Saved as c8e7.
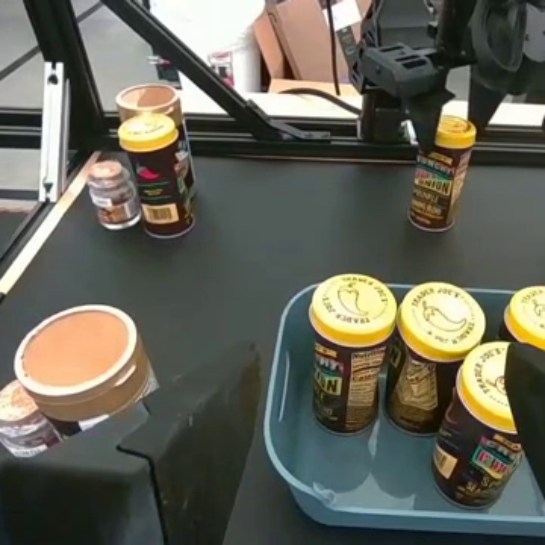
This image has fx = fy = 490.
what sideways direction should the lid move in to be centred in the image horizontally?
left

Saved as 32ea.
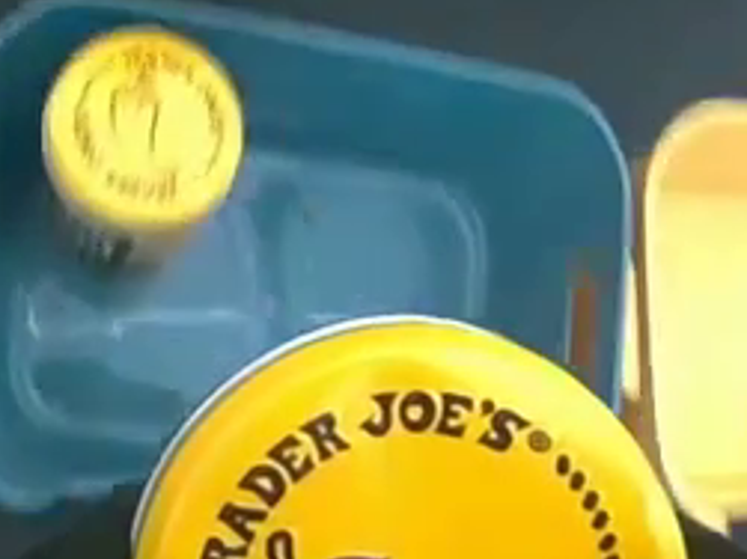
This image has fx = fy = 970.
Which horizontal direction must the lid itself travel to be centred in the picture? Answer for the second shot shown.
right

